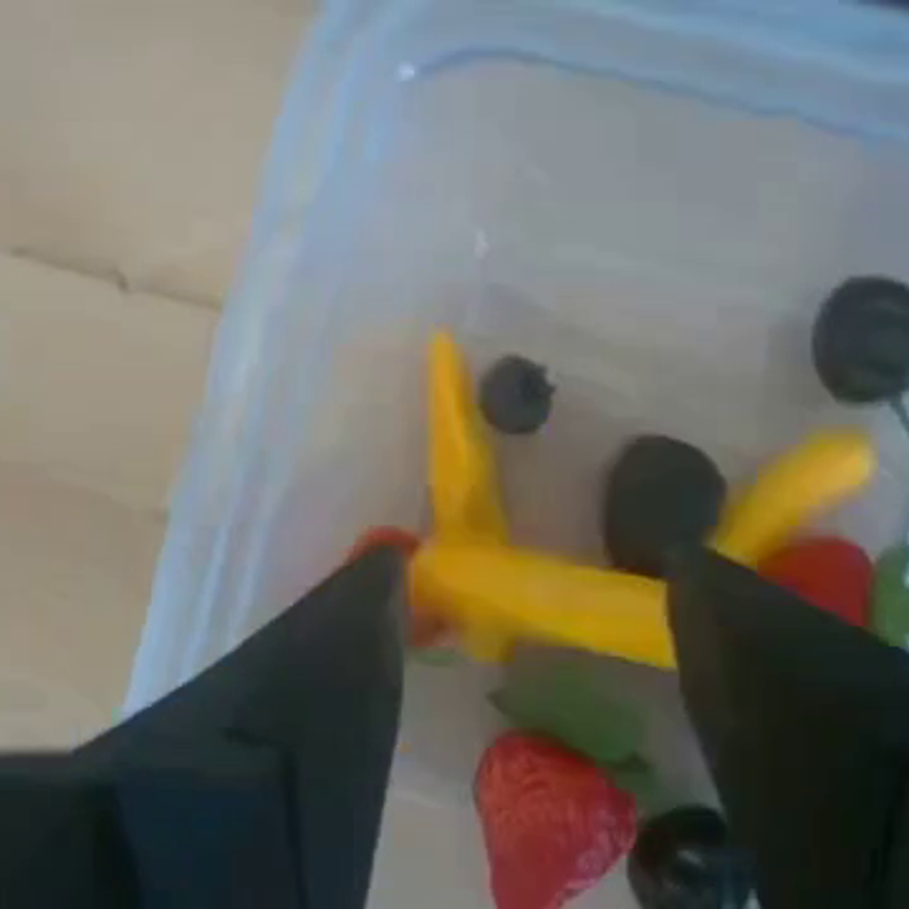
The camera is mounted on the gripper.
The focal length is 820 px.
Q1. If this image loads line by line from the bottom up, which of the dark berry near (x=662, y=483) or the red strawberry near (x=556, y=811) appears on screen first?
A1. The red strawberry

Q2. For the longest reach from an image edge to the dark berry, should the arm enter from the left or right edge?
A2. Left

